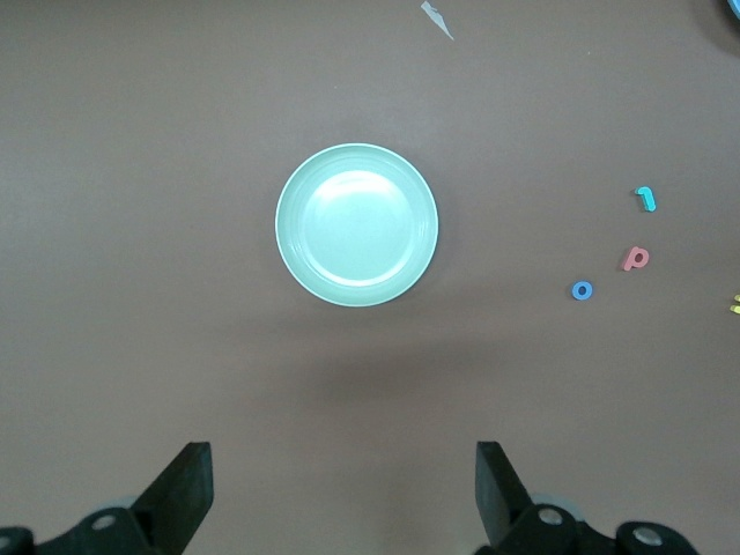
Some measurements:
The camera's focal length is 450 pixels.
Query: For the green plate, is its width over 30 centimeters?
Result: Nope.
